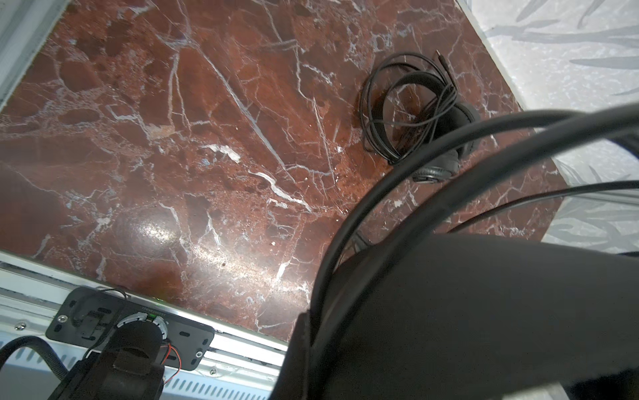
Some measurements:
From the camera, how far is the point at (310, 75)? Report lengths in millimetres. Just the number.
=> 365
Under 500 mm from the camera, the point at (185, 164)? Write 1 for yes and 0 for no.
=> 1
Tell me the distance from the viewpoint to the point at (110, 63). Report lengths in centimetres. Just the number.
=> 27.7
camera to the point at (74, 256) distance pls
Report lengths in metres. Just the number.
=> 0.298
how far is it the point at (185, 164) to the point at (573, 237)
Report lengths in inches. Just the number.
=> 42.3
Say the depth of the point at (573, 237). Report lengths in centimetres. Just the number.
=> 70.2
